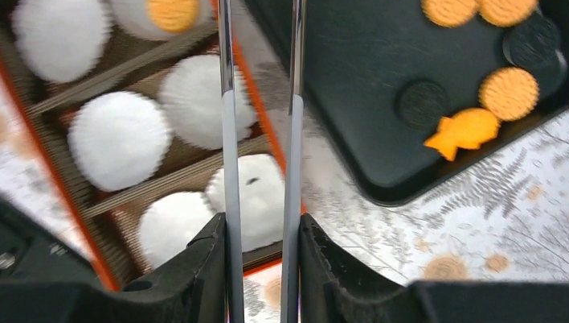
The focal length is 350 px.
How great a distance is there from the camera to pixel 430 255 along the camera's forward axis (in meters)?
0.371

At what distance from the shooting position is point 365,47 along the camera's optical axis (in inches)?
13.31

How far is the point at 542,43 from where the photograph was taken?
32.6 centimetres

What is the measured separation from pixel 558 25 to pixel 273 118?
0.269m

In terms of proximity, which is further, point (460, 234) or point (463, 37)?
point (460, 234)

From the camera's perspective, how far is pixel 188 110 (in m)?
0.341

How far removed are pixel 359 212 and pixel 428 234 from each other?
77mm

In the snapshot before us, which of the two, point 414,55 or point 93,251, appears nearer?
point 93,251

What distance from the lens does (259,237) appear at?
13.94 inches

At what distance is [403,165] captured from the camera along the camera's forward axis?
0.355 metres

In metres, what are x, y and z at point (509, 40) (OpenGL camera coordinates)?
(0.203, 0.109, -0.327)

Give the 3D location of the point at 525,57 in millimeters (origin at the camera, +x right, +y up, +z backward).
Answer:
(218, 94, -328)

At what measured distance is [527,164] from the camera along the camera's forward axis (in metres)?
0.356

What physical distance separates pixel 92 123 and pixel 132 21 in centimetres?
10.6

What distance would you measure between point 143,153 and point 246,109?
11.6cm

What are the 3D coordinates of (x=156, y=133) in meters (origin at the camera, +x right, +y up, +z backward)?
(-0.127, 0.028, -0.338)

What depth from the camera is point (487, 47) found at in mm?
339

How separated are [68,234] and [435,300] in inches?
16.75

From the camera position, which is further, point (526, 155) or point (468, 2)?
point (526, 155)

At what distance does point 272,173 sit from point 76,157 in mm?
197

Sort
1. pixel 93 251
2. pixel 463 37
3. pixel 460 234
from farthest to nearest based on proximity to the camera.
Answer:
pixel 460 234
pixel 463 37
pixel 93 251

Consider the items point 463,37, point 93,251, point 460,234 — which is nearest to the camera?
point 93,251

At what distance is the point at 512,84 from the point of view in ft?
1.087
